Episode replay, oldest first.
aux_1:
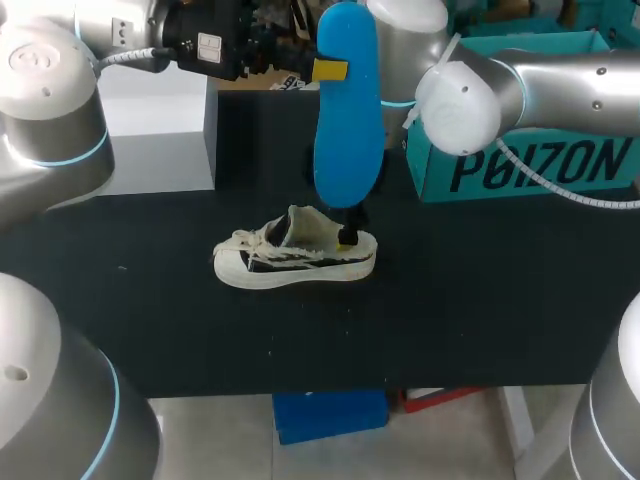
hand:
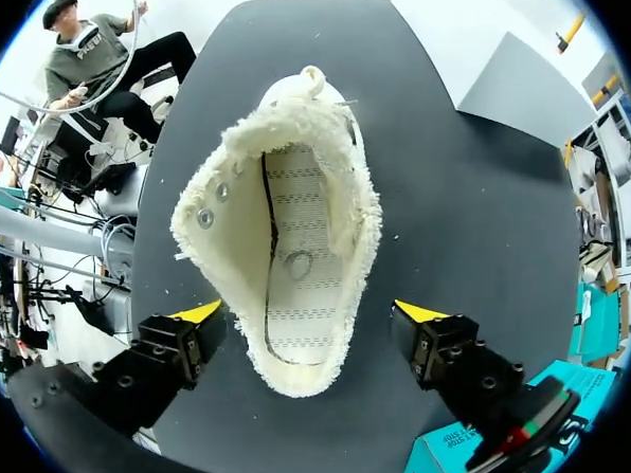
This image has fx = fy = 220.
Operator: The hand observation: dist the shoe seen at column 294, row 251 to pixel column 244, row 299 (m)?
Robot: 0.064 m.
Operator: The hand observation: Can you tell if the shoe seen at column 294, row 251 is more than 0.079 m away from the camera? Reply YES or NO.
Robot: YES.
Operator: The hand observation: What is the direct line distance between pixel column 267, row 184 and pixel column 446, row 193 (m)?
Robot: 0.173 m.
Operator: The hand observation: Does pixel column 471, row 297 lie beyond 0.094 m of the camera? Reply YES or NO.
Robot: YES.
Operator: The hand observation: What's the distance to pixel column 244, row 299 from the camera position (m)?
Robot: 0.128 m.
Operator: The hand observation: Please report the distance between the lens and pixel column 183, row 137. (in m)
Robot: 0.215 m.
